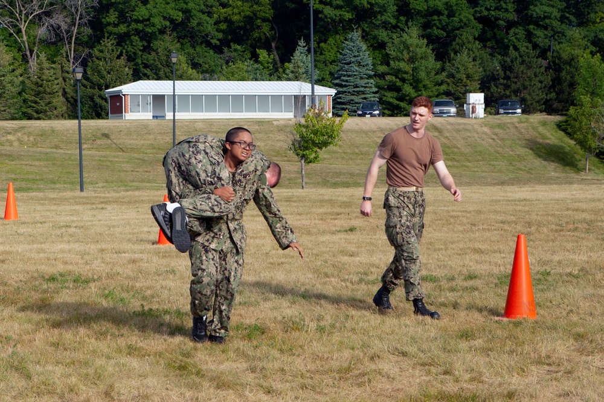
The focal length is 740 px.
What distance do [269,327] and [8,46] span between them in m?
75.7

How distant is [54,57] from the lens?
7706cm

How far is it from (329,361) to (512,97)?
70226 mm

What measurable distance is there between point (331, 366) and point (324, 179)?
1347 inches

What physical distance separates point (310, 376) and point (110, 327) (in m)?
2.33

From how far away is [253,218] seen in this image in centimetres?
1753

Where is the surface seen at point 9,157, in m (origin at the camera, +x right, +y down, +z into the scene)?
(-15.63, -2.33, 39.81)

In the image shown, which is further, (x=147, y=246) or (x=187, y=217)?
(x=147, y=246)

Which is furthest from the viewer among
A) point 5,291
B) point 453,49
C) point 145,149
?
point 453,49

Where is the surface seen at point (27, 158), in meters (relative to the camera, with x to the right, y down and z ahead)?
(-14.71, -2.27, 39.88)

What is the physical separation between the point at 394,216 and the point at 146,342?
262 cm

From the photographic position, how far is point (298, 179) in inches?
1545

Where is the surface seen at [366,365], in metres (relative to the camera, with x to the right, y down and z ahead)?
(0.49, 1.25, 5.66)

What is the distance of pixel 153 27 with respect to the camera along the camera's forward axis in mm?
77812

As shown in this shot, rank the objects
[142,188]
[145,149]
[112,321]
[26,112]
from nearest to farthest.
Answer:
[112,321] < [142,188] < [145,149] < [26,112]

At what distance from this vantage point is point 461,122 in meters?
60.2

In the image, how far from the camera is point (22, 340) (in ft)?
20.8

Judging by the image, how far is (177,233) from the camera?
5500 millimetres

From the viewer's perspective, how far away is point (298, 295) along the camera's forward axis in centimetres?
845

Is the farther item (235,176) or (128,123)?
(128,123)

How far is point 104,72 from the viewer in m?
68.5

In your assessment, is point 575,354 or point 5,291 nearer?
point 575,354

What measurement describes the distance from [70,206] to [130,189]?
9.59m
